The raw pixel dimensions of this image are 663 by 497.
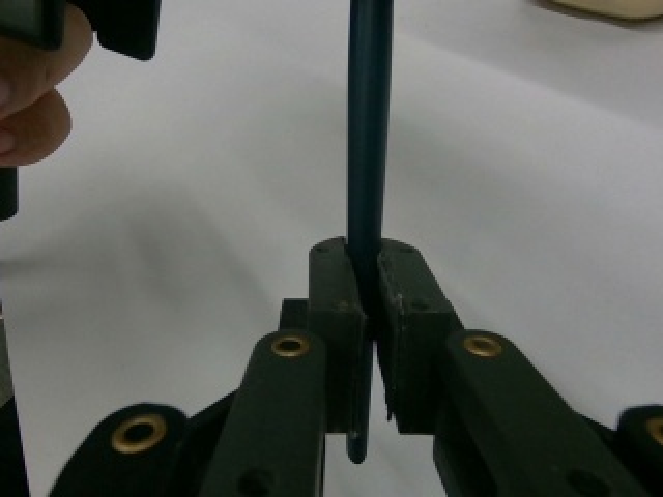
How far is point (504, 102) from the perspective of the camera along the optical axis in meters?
0.20

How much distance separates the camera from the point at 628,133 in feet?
0.56

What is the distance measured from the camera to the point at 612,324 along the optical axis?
0.13 meters

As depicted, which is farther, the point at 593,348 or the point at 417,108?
the point at 417,108

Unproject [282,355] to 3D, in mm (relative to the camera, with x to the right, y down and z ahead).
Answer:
(-7, 15, 64)

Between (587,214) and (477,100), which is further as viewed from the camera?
(477,100)

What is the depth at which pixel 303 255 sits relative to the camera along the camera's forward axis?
180 mm

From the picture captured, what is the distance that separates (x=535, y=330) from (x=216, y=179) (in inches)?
6.31

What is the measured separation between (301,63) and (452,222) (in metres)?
0.16

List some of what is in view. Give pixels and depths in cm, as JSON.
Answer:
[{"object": "blue handle", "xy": [367, 125], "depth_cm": 7.3}]

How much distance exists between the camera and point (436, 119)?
0.21 metres

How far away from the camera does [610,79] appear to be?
19.1 cm

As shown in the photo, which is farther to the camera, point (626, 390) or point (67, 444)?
point (67, 444)

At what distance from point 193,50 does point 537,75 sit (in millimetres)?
234

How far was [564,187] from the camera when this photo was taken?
0.17 metres

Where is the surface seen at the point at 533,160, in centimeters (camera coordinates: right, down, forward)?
(7.9, -3.4, 17.7)

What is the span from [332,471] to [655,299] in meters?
0.11

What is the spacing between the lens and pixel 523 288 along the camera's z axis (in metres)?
0.15
